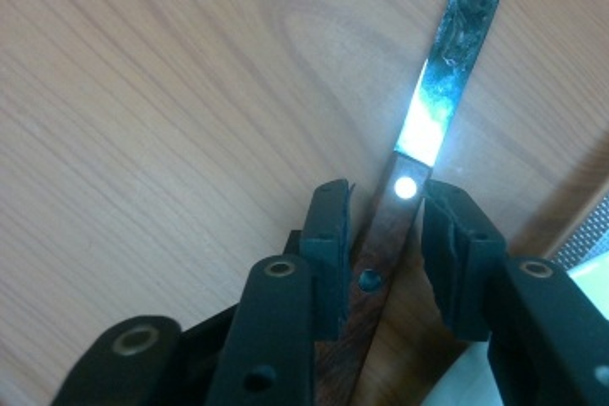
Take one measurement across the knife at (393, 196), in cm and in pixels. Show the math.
Real size ~ 1.1 cm
Opposite edges: (377, 191), (418, 206)
Size in pixels = sqrt((418 - 377)**2 + (206 - 191)**2) = 44 px
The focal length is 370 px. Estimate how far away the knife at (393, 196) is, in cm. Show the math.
Depth = focal length * real size / size in pixels = 370 * 1.1 / 44 = 9.3 cm
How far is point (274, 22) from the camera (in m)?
0.12
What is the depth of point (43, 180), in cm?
10.7
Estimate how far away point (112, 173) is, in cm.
10.8
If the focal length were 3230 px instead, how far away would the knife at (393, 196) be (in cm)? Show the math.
Depth = focal length * real size / size in pixels = 3230 * 1.1 / 44 = 80.8 cm
